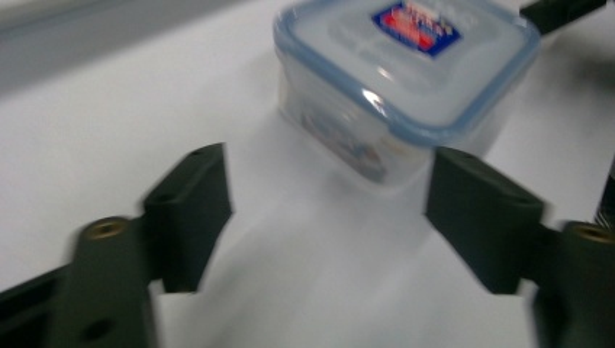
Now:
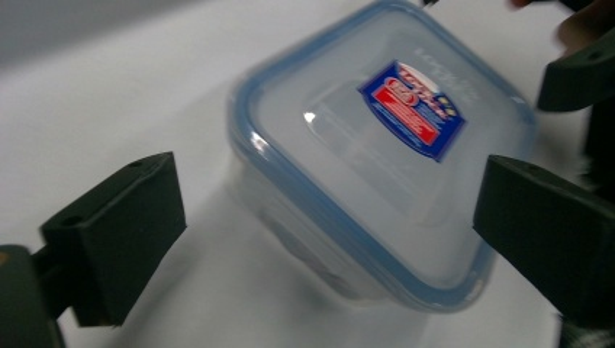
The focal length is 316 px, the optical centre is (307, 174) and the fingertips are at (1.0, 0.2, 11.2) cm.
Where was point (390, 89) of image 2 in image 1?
[396, 16]
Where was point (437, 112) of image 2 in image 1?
[437, 30]
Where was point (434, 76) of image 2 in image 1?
[435, 8]
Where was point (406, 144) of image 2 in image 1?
[407, 48]
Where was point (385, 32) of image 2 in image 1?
out of view
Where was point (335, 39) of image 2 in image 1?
out of view
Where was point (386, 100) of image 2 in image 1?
[392, 23]
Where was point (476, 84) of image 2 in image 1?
[477, 14]
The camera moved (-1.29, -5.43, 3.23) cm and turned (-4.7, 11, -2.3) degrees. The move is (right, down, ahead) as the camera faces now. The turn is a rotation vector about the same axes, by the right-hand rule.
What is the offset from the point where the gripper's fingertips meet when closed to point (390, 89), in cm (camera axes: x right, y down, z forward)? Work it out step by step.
Same point in image 1: (396, 16)
Lens distortion: small
Without the rotation = (396, 16) rotated by (4.7, -11, 2.3) degrees = (342, -9)
Disparity in y = -9 - 89 = -98 px
Pixels from centre = -9 - 174 = -183 px
Depth = (focal length * move down - pixels from centre * move ahead) / disparity = (316 * (-5.43) - (-183) * 3.23) / (-98) = (-1715.88 - (-591.09)) / (-98) = -1124.79 / (-98) = 11.5 cm
Right of the camera = (x - centre x) * depth / focal length = (390 - 307) * 11.5 / 316 = 3.0 cm
Down from the camera = (y - centre y) * depth / focal length = (89 - 174) * 11.5 / 316 = -3.1 cm
Offset = (right, down, depth) - fingertips = (3.0, -3.1, 11.5) - (1.0, 0.2, 11.2) = (2.0, -3.3, 0.3) cm
Between the fingers? no
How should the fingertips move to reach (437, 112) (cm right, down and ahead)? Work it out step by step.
Same point in image 1: (437, 30)
Lens distortion: small
Without the rotation = (437, 30) rotated by (4.7, -11, 2.3) degrees = (380, 11)
Disparity in y = 11 - 112 = -101 px
Pixels from centre = 11 - 174 = -163 px
Depth = (focal length * move down - pixels from centre * move ahead) / disparity = (316 * (-5.43) - (-163) * 3.23) / (-101) = (-1715.88 - (-526.49)) / (-101) = -1189.39 / (-101) = 11.8 cm
Right of the camera = (x - centre x) * depth / focal length = (437 - 307) * 11.8 / 316 = 4.9 cm
Down from the camera = (y - centre y) * depth / focal length = (112 - 174) * 11.8 / 316 = -2.3 cm
Offset = (right, down, depth) - fingertips = (4.9, -2.3, 11.8) - (1.0, 0.2, 11.2) = (3.9, -2.5, 0.6) cm
Between the fingers? no
